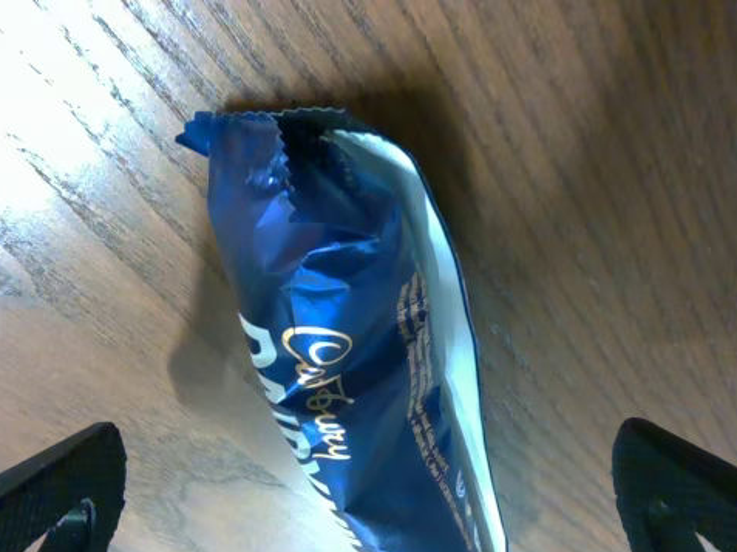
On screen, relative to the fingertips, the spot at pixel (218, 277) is higher.
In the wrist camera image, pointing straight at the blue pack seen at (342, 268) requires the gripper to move up.
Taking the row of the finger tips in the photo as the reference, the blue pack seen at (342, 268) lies above it.
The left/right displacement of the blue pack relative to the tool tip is 0.2 cm to the left.
